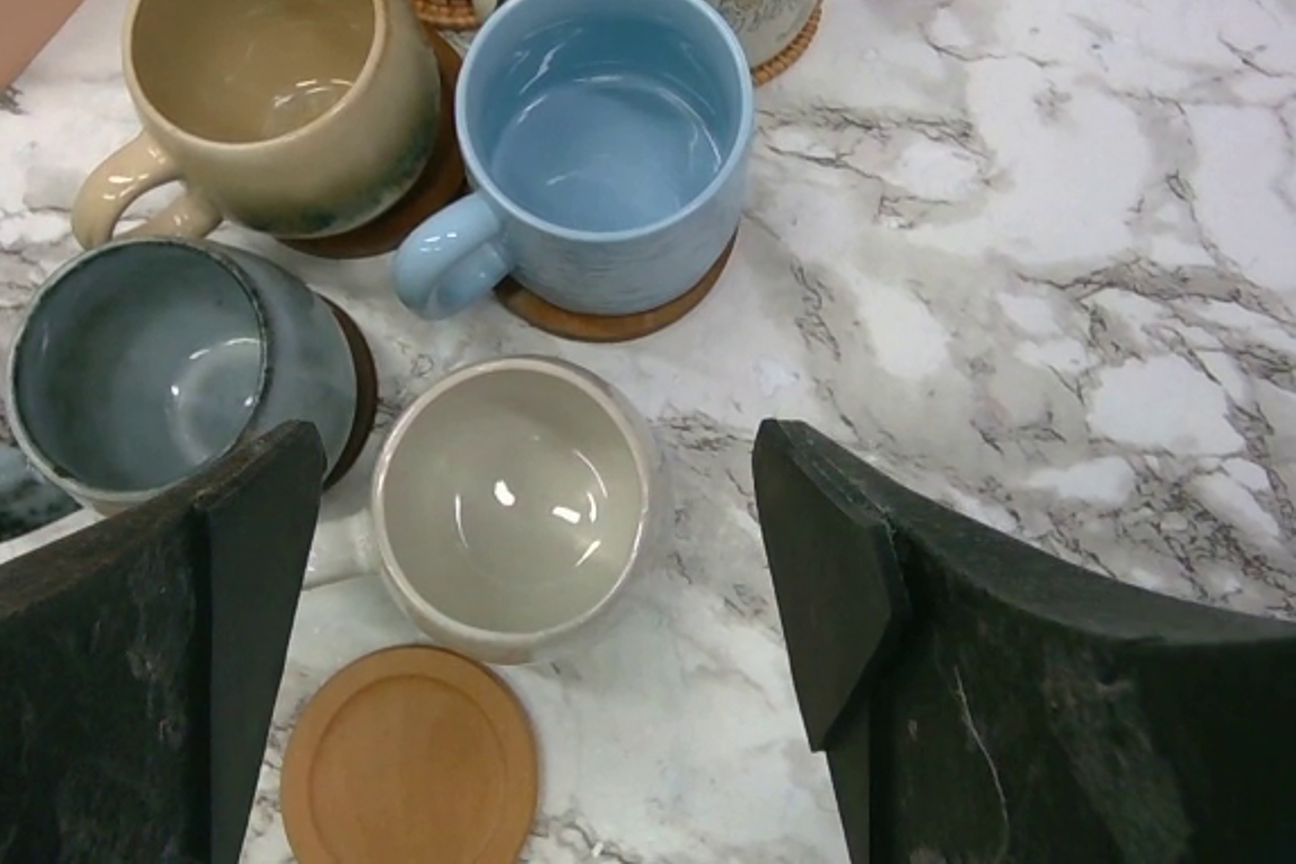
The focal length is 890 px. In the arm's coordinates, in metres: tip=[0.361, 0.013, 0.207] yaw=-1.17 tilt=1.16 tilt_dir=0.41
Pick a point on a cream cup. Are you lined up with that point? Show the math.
Cream cup: at (511, 497)
Spot straight below the gripper: (563, 515)
Error right in the picture ≈ -0.018 m
Error up in the picture ≈ 0.006 m
Picture right, in the arm's axes = (cos(yaw), sin(yaw)) = (cos(-1.17), sin(-1.17)) = (0.390, -0.921)
Picture up, in the arm's axes = (-sin(yaw), cos(yaw)) = (0.921, 0.390)
Move = error right × picture right + error up × picture up = -0.018 × (0.390, -0.921) + 0.006 × (0.921, 0.390) = (-0.001, 0.019) m
New position = tip + move = (0.361, 0.013) + (-0.001, 0.019) = (0.360, 0.032) m
Length of the move = √((-0.001)² + 0.019²) = 0.019 m
Lined up (within 0.02 m)? 0.019 < 0.02, so yes
